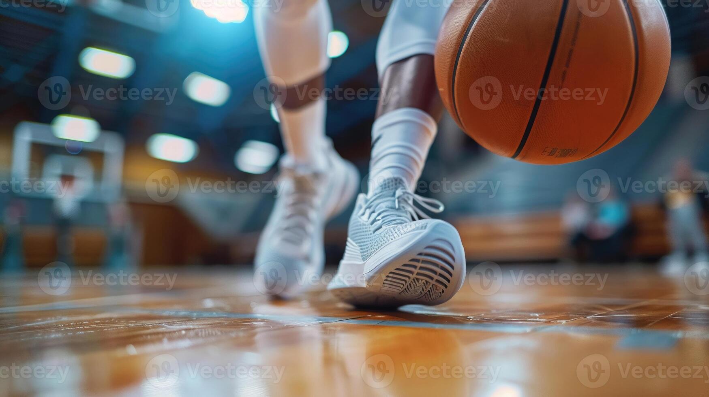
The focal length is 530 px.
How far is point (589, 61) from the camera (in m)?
0.547
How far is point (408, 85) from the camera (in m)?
0.669
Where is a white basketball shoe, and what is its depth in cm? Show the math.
Position in the image: (302, 224)
Edge pixels: (269, 295), (333, 149)
Apparent span = sqrt((333 - 269)**2 + (295 - 149)**2) = 159 px
Physical span ~ 27.5 cm
Depth = focal length * physical span / apparent span = 530 * 27.5 / 159 = 91.7 cm
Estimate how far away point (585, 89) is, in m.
0.554
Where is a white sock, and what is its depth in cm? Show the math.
Position in the image: (401, 146)
Edge pixels: (370, 192), (418, 109)
Apparent span = sqrt((418 - 370)**2 + (192 - 109)**2) = 96 px
Physical span ~ 12.0 cm
Depth = focal length * physical span / apparent span = 530 * 12.0 / 96 = 66.2 cm
